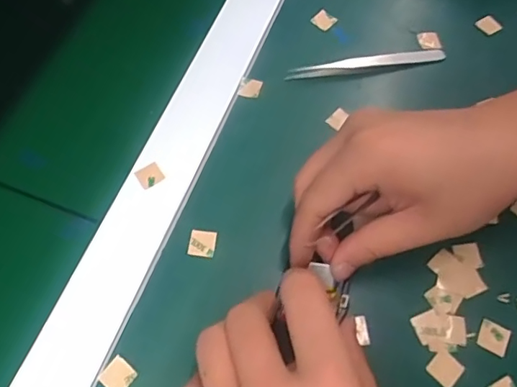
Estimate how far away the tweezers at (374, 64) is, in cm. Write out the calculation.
Edges: (287, 74), (445, 54)
Real size across the view: about 11.5 cm
Size in pixels = sqrt((445 - 287)^2 + (74 - 54)^2) = 159 px
Focal length: about 530 px
Depth = focal length * real size / size in pixels = 530 * 11.5 / 159 = 38.3 cm
